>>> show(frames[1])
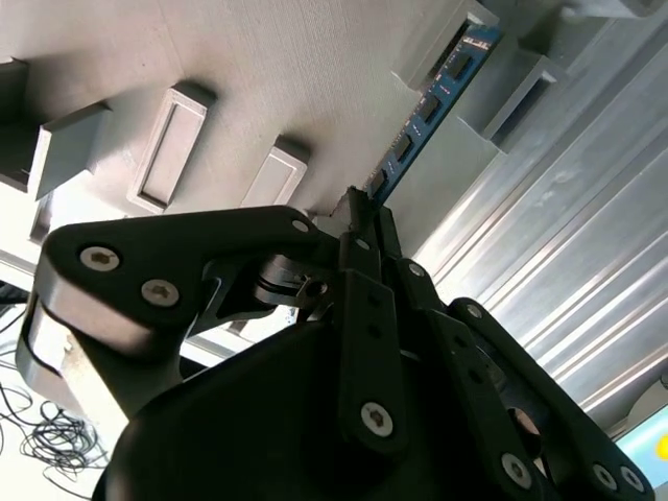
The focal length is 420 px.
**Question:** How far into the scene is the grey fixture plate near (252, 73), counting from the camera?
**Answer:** 6.7 inches.

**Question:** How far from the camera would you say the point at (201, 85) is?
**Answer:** 6.8 inches.

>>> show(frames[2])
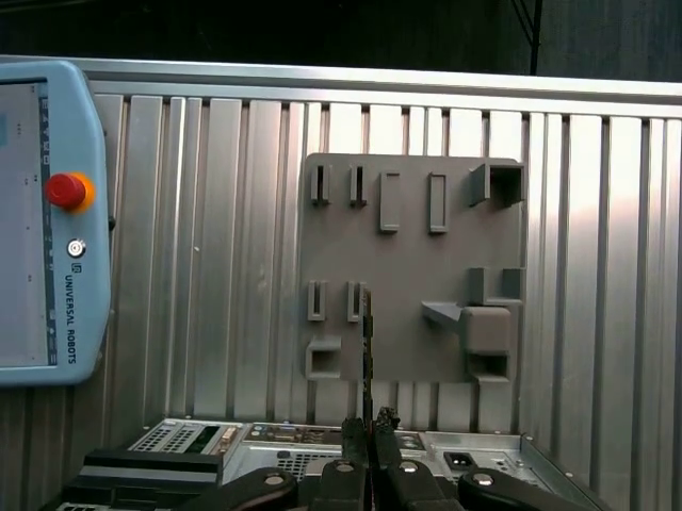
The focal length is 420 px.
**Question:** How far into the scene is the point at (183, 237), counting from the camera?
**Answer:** 16.2 inches.

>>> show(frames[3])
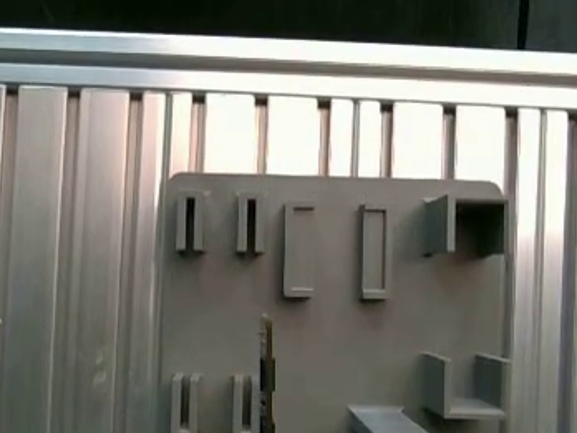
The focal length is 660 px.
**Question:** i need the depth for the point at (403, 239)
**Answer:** 16.3 inches.

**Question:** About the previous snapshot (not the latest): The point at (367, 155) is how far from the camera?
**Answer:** 16.0 inches.

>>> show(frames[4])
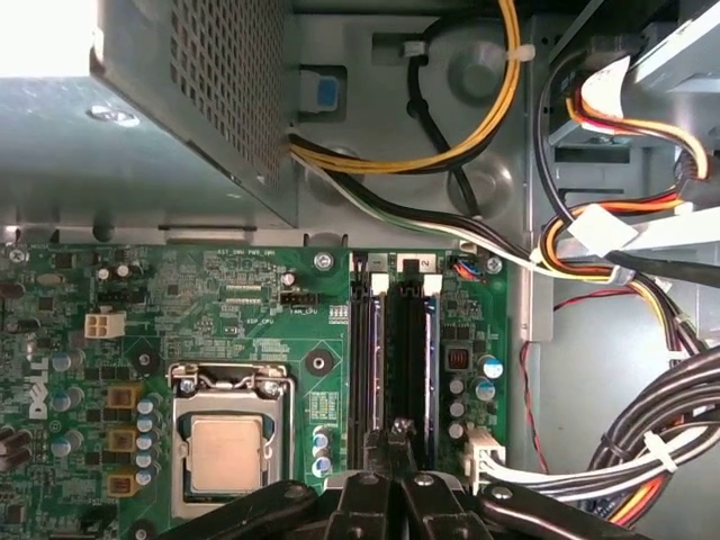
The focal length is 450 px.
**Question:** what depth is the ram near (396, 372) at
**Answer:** 6.9 inches.

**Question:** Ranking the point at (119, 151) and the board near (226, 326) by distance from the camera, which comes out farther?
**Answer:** The board near (226, 326).

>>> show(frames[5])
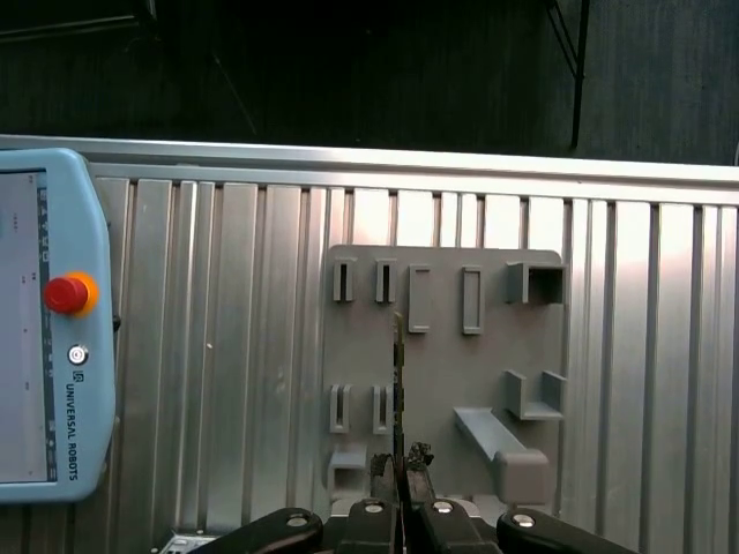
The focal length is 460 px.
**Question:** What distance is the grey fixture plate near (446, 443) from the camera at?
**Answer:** 15.8 inches.

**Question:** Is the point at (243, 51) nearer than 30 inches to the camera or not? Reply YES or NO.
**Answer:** NO.

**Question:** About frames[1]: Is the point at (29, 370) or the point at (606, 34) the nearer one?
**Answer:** The point at (29, 370).

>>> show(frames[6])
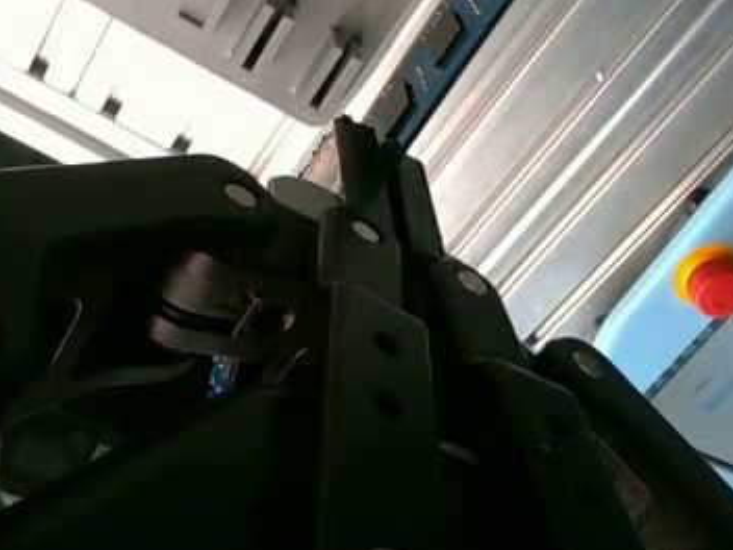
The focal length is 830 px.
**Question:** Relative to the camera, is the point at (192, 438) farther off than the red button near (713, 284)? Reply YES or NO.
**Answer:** NO.

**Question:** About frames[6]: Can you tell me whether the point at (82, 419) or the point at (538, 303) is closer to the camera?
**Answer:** The point at (82, 419).

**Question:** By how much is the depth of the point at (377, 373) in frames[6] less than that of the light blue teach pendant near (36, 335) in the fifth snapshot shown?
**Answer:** 11.2 inches.

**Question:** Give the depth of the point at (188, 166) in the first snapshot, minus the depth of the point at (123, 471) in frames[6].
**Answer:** 4.7 inches.

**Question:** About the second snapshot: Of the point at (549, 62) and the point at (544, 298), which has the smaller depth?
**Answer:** The point at (544, 298).

